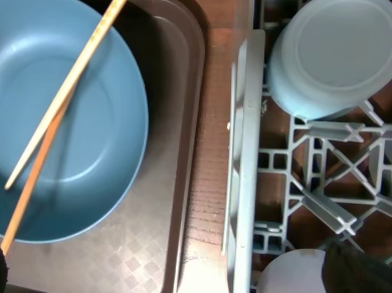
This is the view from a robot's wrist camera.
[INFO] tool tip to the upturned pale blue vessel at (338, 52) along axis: 3.8 inches.
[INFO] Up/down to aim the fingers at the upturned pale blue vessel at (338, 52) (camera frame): Up.
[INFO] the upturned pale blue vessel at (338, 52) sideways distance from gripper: Right: 3.5 inches.
